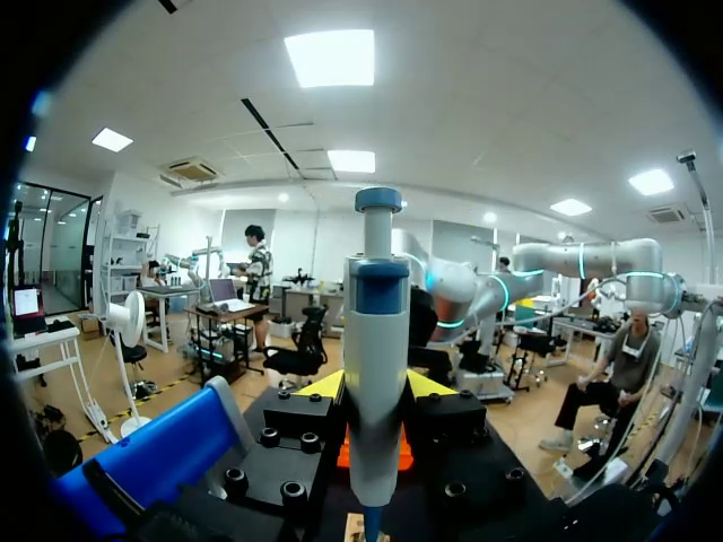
1. What's the length of the vector from the spot at (229,172) to the spot at (376,127) in m? Just the number.
2.60
2. What is the distance between the camera and the pipette at pixel (375,340) in m? Just the number.
0.08
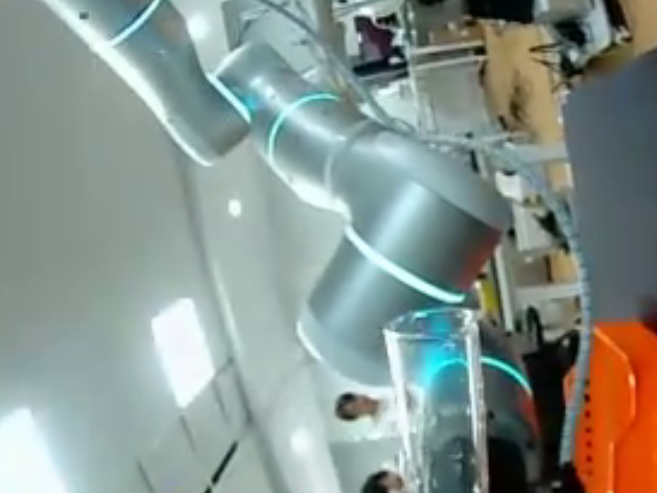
3. What's the length of the vector from the spot at (655,482) to the spot at (431,56) in m? Just the number.
4.97
4. What is the distance between the camera and the spot at (431,56) in m? Just the number.
4.80
